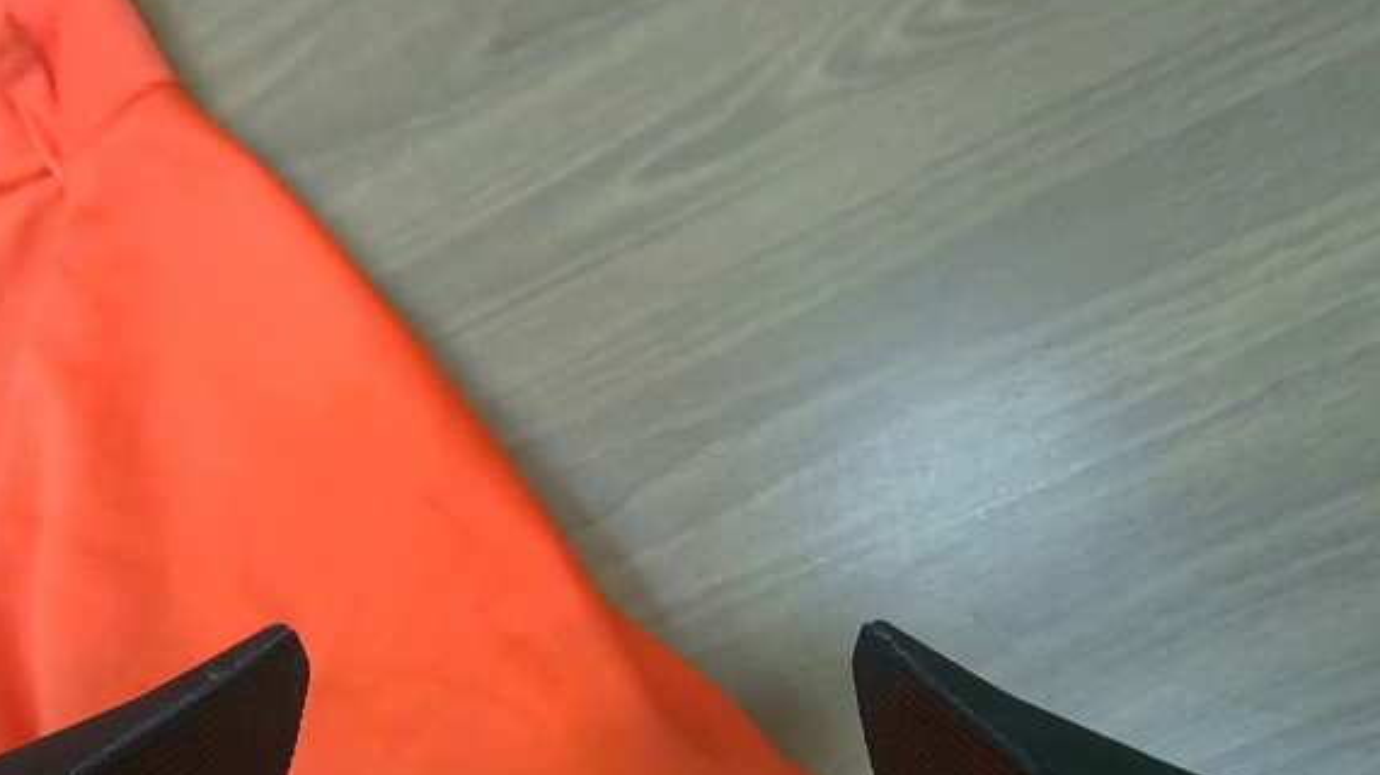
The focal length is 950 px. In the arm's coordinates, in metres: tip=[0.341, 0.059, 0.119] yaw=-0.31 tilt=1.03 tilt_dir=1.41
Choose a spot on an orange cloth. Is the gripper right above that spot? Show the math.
Orange cloth: at (146, 432)
Going straight down, the gripper lands at: (684, 649)
Gap right in the picture ≈ -0.162 m
Gap up in the picture ≈ 0.066 m
Picture right, in the arm's axes = (cos(yaw), sin(yaw)) = (cos(-0.31), sin(-0.31)) = (0.952, -0.305)
Picture up, in the arm's axes = (-sin(yaw), cos(yaw)) = (0.305, 0.952)
Move = gap right × picture right + gap up × picture up = -0.162 × (0.952, -0.305) + 0.066 × (0.305, 0.952) = (-0.134, 0.112) m
New position = tip + move = (0.341, 0.059) + (-0.134, 0.112) = (0.207, 0.171) m
Length of the move = √((-0.134)² + 0.112²) = 0.175 m
Lined up (within 0.02 m)? 0.175 ≥ 0.02, so no
